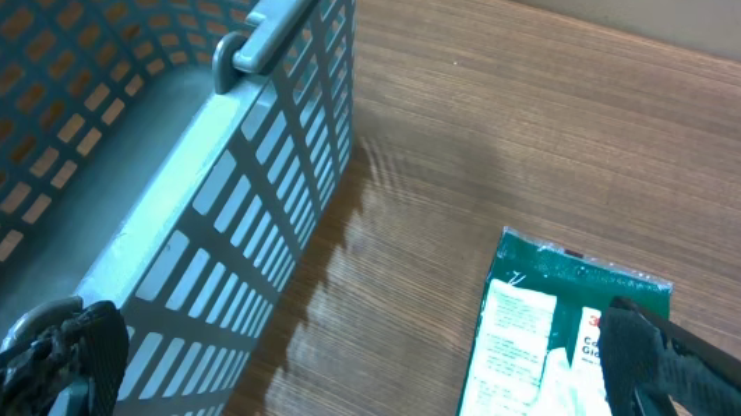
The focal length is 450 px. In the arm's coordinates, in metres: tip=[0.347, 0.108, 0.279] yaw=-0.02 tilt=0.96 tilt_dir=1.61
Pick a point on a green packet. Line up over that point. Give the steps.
Green packet: at (550, 288)
Going straight down, the gripper lands at: (396, 390)
Gap right in the picture ≈ 0.126 m
Gap up in the picture ≈ 0.073 m
Picture right, in the arm's axes = (cos(yaw), sin(yaw)) = (cos(-0.02), sin(-0.02)) = (1.000, -0.020)
Picture up, in the arm's axes = (-sin(yaw), cos(yaw)) = (0.020, 1.000)
Move = gap right × picture right + gap up × picture up = 0.126 × (1.000, -0.020) + 0.073 × (0.020, 1.000) = (0.127, 0.070) m
New position = tip + move = (0.347, 0.108) + (0.127, 0.070) = (0.474, 0.178) m
Distance to move = √(0.127² + 0.070²) = 0.145 m
Lined up before the move (within 0.02 m)? 0.145 ≥ 0.02, so no
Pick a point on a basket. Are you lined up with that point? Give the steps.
Basket: at (134, 46)
Going straight down, the gripper lands at: (396, 390)
Gap right in the picture ≈ -0.235 m
Gap up in the picture ≈ 0.284 m
Picture right, in the arm's axes = (cos(yaw), sin(yaw)) = (cos(-0.02), sin(-0.02)) = (1.000, -0.020)
Picture up, in the arm's axes = (-sin(yaw), cos(yaw)) = (0.020, 1.000)
Move = gap right × picture right + gap up × picture up = -0.235 × (1.000, -0.020) + 0.284 × (0.020, 1.000) = (-0.229, 0.289) m
New position = tip + move = (0.347, 0.108) + (-0.229, 0.289) = (0.118, 0.397) m
Distance to move = √((-0.229)² + 0.289²) = 0.369 m
Lined up (within 0.02 m)? 0.369 ≥ 0.02, so no
